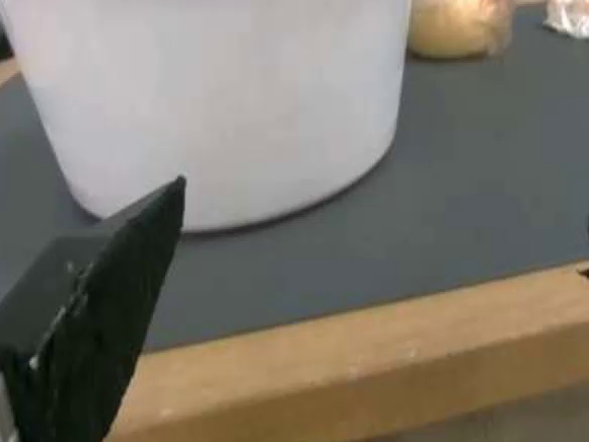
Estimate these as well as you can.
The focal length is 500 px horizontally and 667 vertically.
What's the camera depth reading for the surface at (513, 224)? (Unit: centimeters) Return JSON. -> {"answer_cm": 20}
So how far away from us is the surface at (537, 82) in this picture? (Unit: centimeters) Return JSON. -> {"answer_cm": 32}
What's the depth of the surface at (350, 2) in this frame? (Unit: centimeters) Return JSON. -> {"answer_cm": 19}
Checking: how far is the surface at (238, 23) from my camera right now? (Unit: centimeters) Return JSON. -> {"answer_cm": 17}
